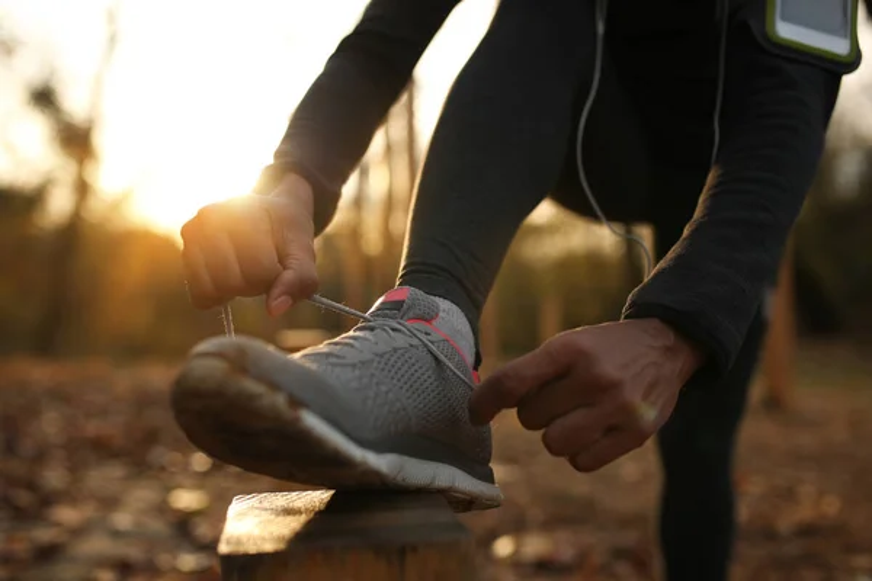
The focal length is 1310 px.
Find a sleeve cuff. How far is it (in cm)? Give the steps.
Pixel: (692, 334)
Edges: (631, 302), (725, 371)
Size in pixels = √((725 - 631)² + (371 - 302)²) = 117 px
Actual size ≈ 8.1 cm
Depth = focal length · actual size / size in pixels = 1310 · 8.1 / 117 = 90.7 cm
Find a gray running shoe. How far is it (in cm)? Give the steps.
Pixel: (346, 407)
Edges: (175, 392), (489, 427)
Size in pixels = √((489 - 175)² + (427 - 392)²) = 316 px
Actual size ≈ 21.2 cm
Depth = focal length · actual size / size in pixels = 1310 · 21.2 / 316 = 87.9 cm
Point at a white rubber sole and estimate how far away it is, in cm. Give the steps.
Pixel: (300, 439)
Edges: (172, 395), (497, 506)
Size in pixels = √((497 - 172)² + (506 - 395)²) = 343 px
Actual size ≈ 21.6 cm
Depth = focal length · actual size / size in pixels = 1310 · 21.6 / 343 = 82.5 cm
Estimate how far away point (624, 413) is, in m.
0.870
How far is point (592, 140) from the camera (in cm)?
124.4
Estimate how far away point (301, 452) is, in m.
0.828
